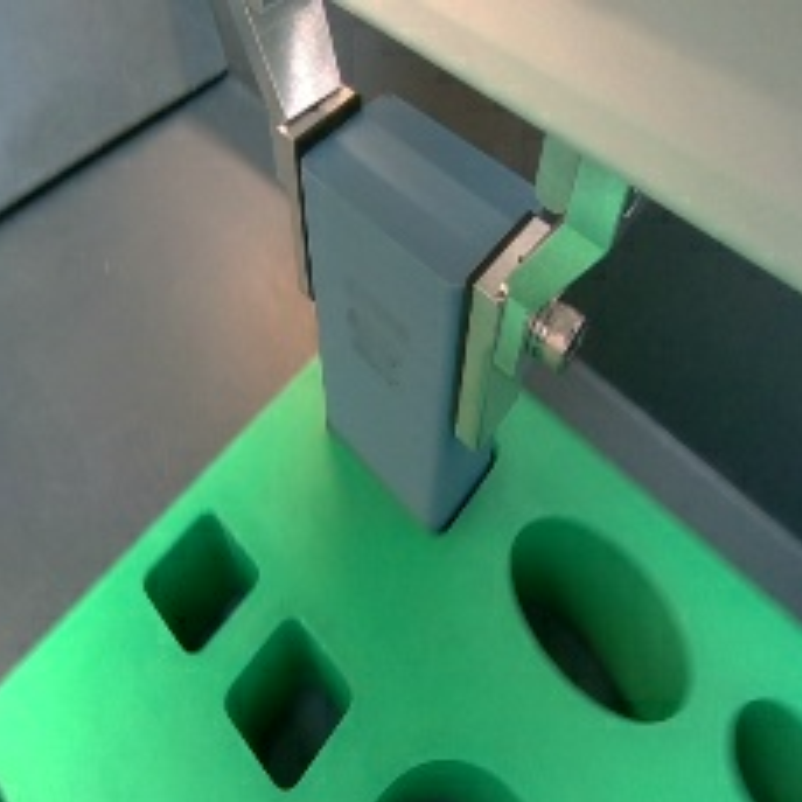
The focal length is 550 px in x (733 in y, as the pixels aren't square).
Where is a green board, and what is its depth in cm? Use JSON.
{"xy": [285, 663], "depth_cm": 17.1}
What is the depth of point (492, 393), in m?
0.126
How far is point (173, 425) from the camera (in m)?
0.246
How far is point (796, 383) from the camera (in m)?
0.202
